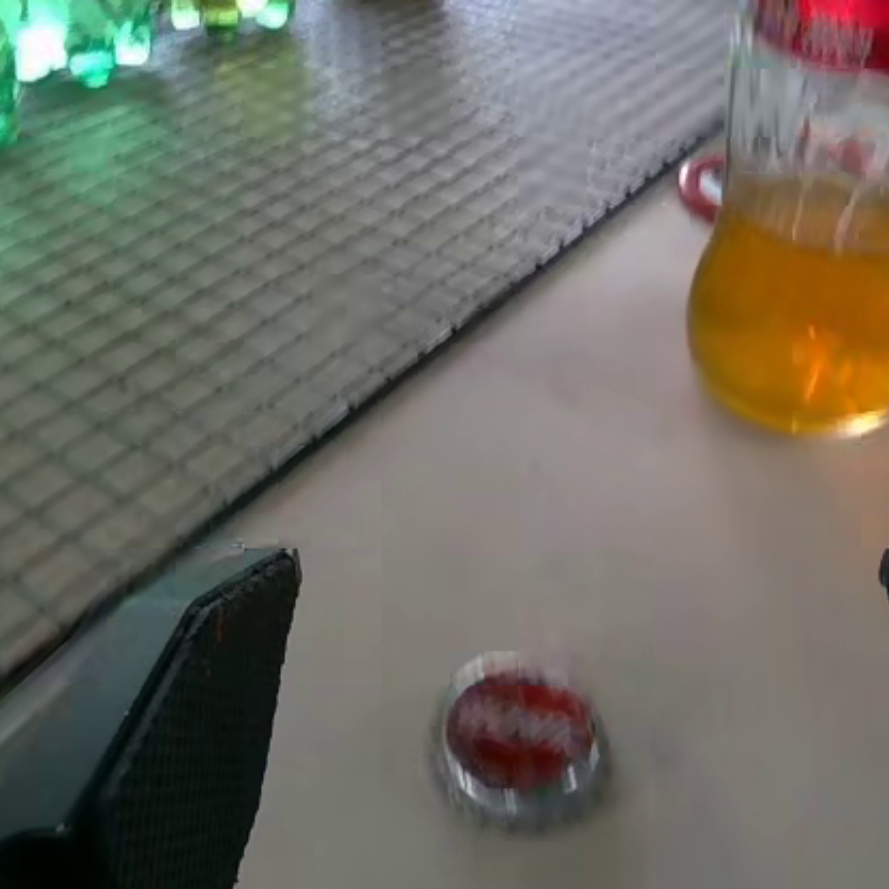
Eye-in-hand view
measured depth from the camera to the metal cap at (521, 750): 12.9 centimetres
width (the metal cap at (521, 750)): 2.7 centimetres
